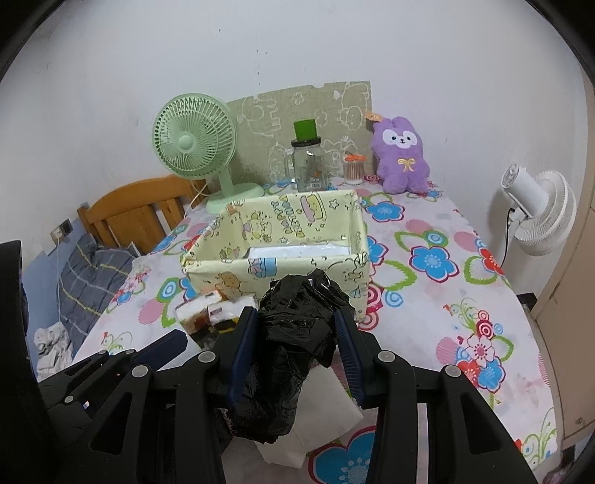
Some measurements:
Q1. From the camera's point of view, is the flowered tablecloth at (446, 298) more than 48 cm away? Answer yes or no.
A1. No

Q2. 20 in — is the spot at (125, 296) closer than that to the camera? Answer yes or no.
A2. Yes

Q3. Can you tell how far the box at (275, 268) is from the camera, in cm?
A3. 20.8 cm

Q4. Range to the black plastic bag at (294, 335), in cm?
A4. 10.0 cm

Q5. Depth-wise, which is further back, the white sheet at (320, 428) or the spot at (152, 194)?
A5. The spot at (152, 194)

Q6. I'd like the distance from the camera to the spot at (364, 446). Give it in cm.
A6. 13.9 cm

